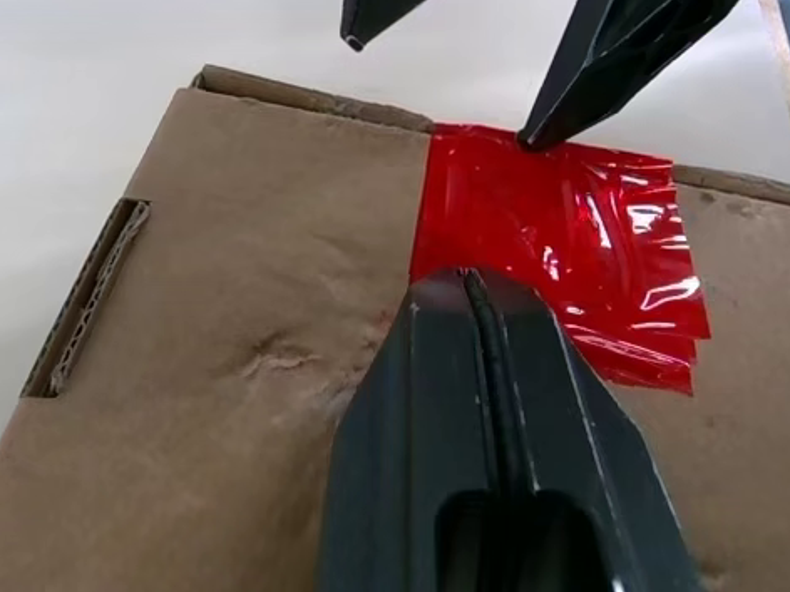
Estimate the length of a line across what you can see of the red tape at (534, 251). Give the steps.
True span ≈ 4.9 cm
Edge pixels: (416, 230), (698, 281)
Span in the image = sqrt((698 - 416)^2 + (281 - 230)^2) = 287 px
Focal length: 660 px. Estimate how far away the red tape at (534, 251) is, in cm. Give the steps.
Distance from the camera = focal length * true span / span in the image = 660 * 4.9 / 287 = 11.3 cm
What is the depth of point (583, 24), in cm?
11.2
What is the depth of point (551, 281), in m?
0.110
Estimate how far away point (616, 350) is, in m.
0.102
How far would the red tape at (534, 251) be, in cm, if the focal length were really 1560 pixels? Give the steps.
Distance from the camera = focal length * true span / span in the image = 1560 * 4.9 / 287 = 26.6 cm
